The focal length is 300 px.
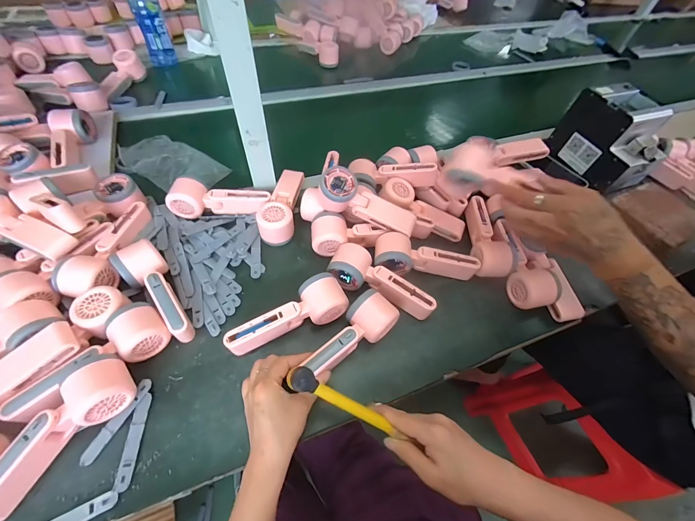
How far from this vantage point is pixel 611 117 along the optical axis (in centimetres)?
60.2

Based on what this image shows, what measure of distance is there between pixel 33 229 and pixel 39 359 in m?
0.20

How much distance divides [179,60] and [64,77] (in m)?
0.28

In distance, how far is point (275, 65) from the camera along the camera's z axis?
3.407 feet

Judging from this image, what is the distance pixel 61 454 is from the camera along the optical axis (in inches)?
13.06

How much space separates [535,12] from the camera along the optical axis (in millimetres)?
1601

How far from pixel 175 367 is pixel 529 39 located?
1.57 m

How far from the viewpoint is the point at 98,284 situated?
414mm

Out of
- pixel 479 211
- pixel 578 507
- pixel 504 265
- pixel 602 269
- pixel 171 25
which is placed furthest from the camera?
pixel 171 25

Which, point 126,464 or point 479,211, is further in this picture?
point 479,211

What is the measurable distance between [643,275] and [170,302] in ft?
1.93

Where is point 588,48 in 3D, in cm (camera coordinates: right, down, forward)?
(93.9, -82.9, 118.2)

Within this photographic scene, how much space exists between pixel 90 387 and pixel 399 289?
0.38 m

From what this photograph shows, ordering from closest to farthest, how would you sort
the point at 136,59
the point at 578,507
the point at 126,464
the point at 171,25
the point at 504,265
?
the point at 578,507, the point at 126,464, the point at 504,265, the point at 136,59, the point at 171,25

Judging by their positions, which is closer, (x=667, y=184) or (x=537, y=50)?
(x=667, y=184)

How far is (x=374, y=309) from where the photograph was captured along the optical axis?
1.349ft

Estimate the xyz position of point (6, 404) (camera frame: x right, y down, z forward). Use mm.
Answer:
(-364, 154, 323)

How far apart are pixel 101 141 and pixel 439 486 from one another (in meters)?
0.81

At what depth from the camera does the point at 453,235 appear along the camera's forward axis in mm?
541

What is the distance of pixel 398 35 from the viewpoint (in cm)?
96.3

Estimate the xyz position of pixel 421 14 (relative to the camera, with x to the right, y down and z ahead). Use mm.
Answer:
(268, -893, 1102)

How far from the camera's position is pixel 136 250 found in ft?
1.39

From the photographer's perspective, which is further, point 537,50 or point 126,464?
point 537,50
